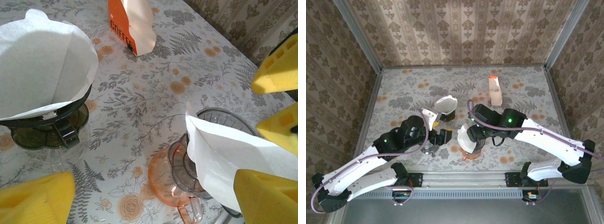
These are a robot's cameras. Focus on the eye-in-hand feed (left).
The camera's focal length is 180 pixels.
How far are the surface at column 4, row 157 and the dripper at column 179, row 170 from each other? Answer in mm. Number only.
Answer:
270
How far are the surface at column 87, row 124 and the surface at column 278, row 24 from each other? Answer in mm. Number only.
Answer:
655
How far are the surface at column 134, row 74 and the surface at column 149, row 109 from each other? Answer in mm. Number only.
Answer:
102
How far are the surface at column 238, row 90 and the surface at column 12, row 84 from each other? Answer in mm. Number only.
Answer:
531
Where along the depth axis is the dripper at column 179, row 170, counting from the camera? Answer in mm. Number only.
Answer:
253
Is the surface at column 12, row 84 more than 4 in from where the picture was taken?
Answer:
yes
